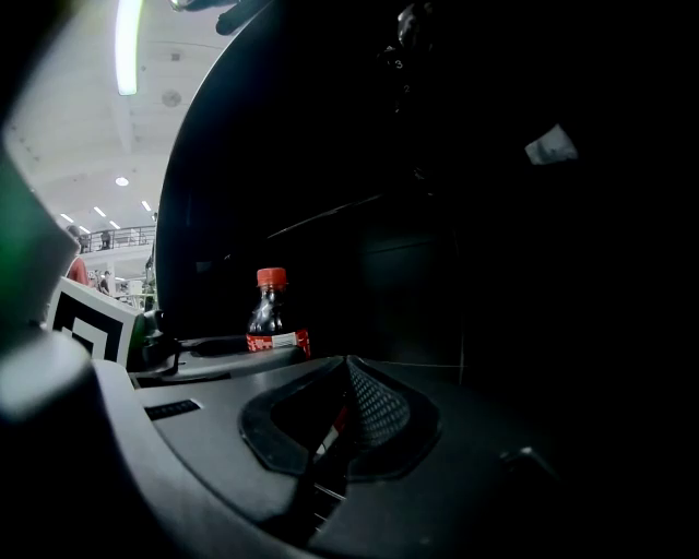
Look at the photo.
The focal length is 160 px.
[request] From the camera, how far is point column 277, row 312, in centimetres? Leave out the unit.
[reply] 15
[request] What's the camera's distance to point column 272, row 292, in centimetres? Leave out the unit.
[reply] 16
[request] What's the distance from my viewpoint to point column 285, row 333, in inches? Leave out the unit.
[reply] 5
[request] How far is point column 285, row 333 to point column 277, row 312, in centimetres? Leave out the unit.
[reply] 2
